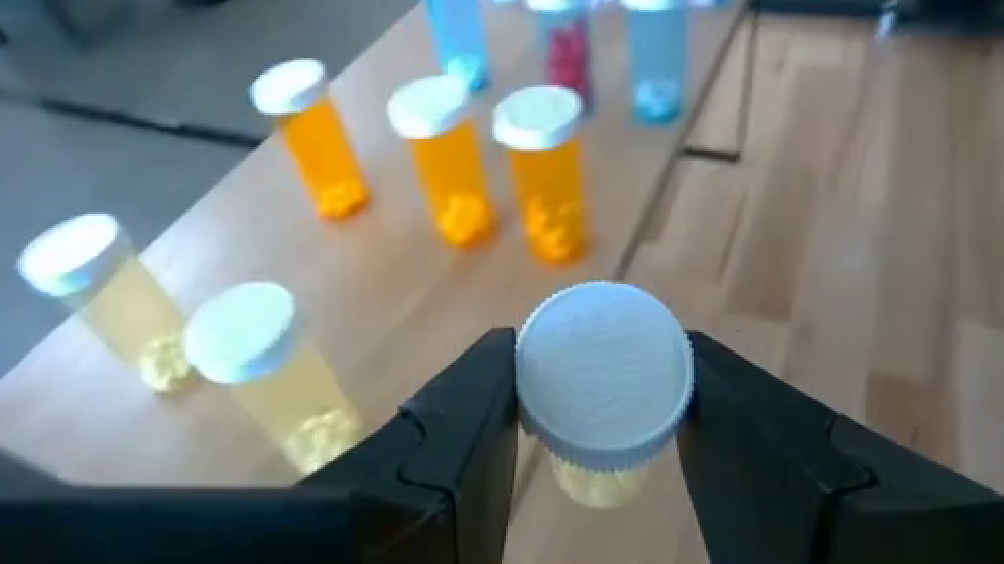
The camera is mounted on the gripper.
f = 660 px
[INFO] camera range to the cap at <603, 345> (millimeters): 93
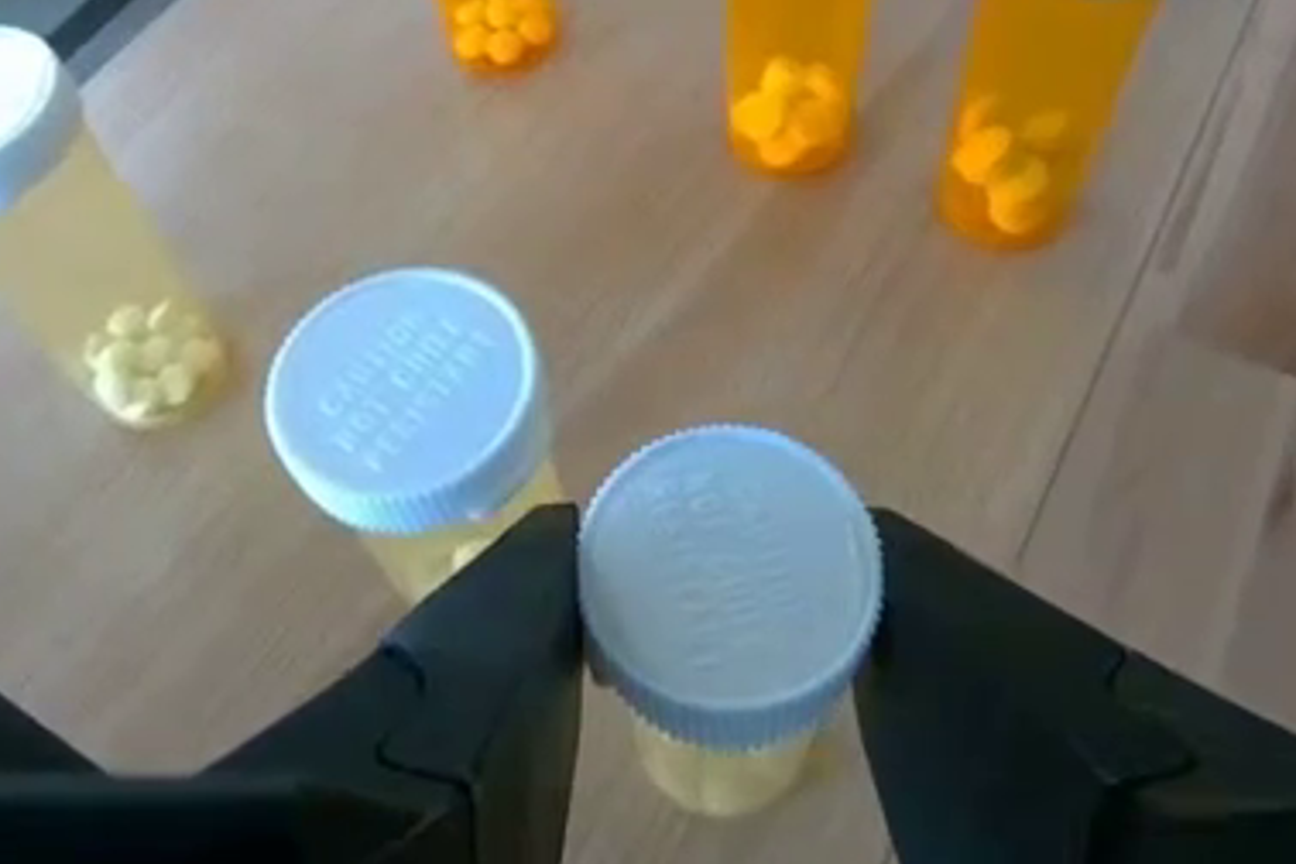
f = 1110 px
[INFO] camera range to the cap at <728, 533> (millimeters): 94
